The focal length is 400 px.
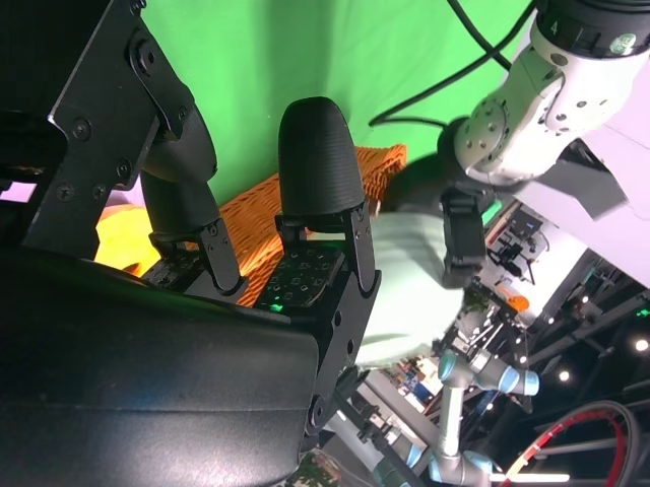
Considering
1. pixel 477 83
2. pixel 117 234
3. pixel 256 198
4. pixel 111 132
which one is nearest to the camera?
pixel 111 132

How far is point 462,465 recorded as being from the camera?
4.915 ft

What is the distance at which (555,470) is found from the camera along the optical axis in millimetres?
4236

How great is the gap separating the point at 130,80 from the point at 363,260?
0.076 metres

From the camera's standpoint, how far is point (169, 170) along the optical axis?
0.096m

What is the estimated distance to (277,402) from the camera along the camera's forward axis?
0.071 metres

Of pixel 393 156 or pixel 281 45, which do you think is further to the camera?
pixel 393 156

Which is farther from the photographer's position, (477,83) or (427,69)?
(477,83)

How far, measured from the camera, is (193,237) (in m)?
0.124

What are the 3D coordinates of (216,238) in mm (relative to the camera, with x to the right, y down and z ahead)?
(-37, -1, 129)

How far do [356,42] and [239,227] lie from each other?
22.2 cm

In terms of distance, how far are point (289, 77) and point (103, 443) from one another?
0.351m

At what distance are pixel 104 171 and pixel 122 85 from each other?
1.5 cm

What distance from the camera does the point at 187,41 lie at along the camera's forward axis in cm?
25.6

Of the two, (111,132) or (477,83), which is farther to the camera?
(477,83)

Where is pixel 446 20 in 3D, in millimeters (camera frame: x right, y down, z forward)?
(153, -293, 516)

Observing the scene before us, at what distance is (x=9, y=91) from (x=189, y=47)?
23.5 cm

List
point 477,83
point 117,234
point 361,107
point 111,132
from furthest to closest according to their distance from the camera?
point 477,83, point 361,107, point 117,234, point 111,132

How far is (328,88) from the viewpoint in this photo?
1.340 ft

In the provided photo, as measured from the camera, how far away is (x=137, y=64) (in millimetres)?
68

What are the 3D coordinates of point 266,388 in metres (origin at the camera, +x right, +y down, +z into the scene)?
(-0.011, 0.025, 0.068)

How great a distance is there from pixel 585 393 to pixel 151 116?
5.542 m

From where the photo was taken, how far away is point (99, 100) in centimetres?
6.3
